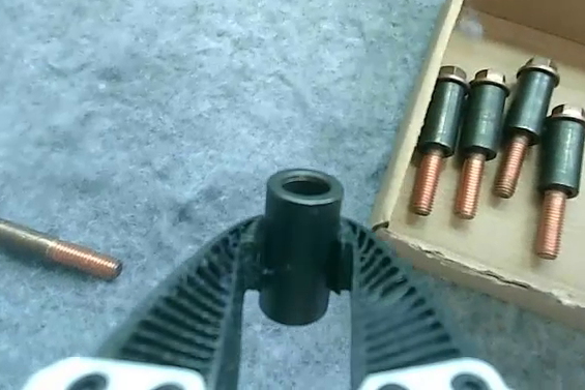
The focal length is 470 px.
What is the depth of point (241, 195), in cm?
21.6
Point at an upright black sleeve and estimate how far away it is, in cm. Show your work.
Location: (303, 215)
Opposite edges: (291, 325), (305, 168)
Apparent span = √((305 − 291)² + (325 − 168)²) = 158 px
True span ≈ 4.1 cm
Depth = focal length × true span ÷ apparent span = 470 × 4.1 ÷ 158 = 12.2 cm
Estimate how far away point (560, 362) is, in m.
0.198
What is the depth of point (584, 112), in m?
0.224
